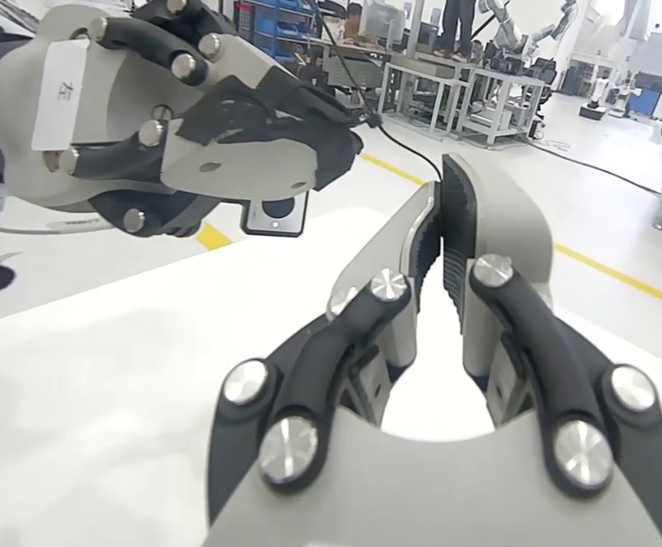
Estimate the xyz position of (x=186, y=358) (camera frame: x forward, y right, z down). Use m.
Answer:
(0.465, -0.130, 0.074)

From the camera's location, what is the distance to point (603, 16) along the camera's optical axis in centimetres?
437.9

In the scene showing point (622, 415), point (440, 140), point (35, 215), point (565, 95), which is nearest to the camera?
point (622, 415)

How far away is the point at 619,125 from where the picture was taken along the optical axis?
15.978ft

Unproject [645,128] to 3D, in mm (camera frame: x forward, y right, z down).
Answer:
(4808, 4991, -2201)

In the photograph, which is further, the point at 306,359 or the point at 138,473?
the point at 138,473

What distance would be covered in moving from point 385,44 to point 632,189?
3139 mm

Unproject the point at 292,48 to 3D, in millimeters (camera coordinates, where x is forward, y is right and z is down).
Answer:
(4763, -525, -2892)

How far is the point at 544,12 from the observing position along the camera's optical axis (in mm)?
4131

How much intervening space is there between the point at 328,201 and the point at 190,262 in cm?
184.3

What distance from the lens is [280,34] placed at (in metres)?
4.775

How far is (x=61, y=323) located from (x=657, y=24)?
7.355 m

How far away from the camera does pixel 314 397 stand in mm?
72

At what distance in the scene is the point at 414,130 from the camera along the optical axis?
12.653ft

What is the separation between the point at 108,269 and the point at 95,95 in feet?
5.494

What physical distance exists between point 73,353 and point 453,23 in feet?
14.756

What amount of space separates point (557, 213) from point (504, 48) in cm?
221.4

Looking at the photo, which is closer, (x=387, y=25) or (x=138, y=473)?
(x=138, y=473)

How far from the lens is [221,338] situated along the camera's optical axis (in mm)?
487

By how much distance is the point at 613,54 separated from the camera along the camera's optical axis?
14.959 ft

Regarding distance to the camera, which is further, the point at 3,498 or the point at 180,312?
the point at 180,312

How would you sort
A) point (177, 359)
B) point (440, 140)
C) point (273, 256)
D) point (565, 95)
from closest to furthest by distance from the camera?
point (177, 359), point (273, 256), point (440, 140), point (565, 95)

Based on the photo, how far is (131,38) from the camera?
162 mm
